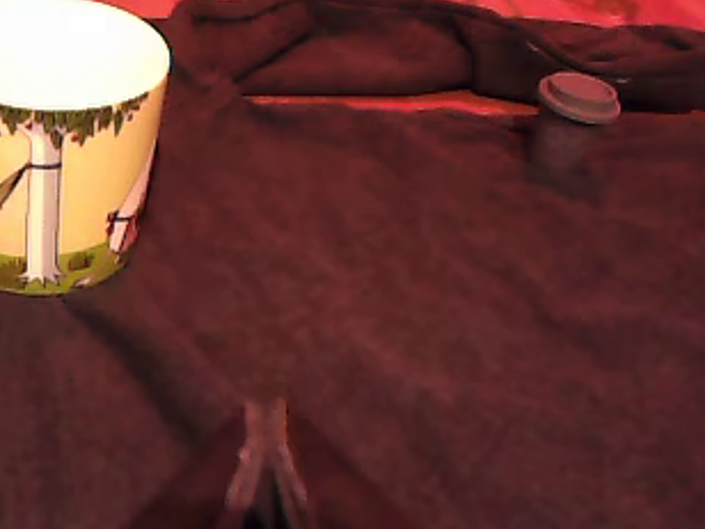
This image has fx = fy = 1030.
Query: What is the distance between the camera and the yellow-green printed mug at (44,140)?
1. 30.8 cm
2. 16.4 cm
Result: 1.
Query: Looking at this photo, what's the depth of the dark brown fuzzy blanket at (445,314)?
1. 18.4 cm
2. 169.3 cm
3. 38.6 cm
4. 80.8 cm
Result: 3.
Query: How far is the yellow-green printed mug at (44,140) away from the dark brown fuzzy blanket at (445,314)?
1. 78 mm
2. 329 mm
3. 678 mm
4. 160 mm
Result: 4.
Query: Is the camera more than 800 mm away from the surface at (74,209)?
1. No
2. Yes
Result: 1.
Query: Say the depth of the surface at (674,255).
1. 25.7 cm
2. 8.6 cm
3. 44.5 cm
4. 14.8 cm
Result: 3.
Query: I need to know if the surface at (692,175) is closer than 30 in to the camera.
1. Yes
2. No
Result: 1.
